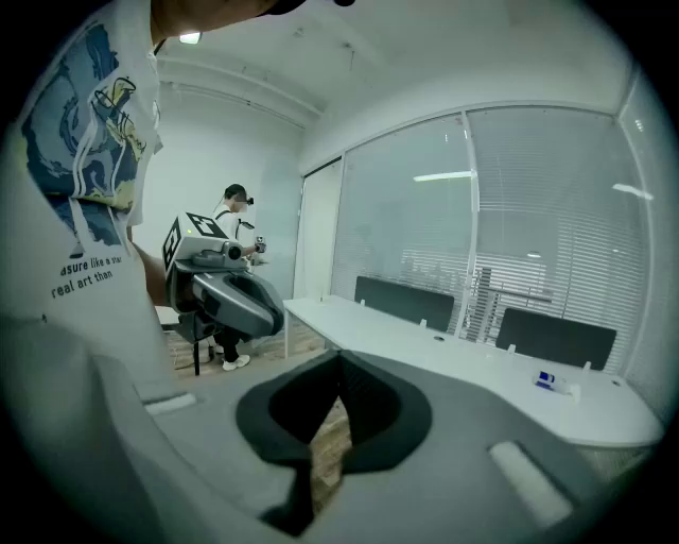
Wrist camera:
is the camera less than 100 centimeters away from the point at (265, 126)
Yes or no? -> No
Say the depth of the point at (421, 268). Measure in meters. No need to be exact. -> Approximately 1.07 meters
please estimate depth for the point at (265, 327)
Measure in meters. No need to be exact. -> Approximately 0.12 meters
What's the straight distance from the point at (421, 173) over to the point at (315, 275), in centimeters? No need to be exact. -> Approximately 157 centimeters
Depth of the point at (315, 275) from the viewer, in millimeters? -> Approximately 2006 millimeters
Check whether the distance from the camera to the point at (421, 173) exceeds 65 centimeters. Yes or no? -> Yes
